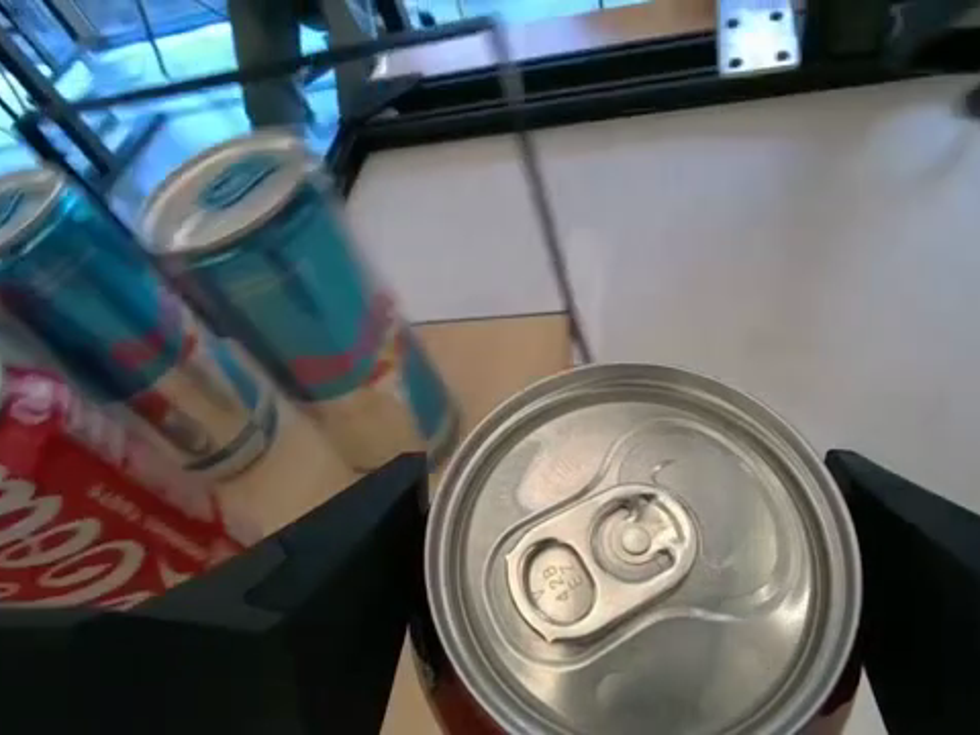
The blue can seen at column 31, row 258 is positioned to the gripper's left.
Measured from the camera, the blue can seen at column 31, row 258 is 19.9 cm away.
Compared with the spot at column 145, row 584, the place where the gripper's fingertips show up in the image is higher.
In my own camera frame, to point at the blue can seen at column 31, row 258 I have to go up.
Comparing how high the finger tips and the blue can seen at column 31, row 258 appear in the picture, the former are lower.
